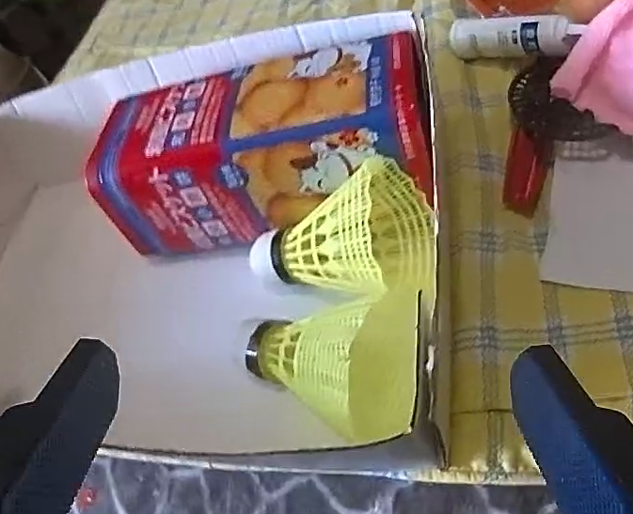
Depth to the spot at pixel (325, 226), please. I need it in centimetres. 23.0
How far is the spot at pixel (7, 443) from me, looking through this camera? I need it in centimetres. 7.7
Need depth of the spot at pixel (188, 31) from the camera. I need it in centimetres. 45.3
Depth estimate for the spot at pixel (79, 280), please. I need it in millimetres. 325
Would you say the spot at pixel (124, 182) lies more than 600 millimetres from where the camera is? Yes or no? no
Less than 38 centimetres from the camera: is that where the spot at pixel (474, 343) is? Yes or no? yes
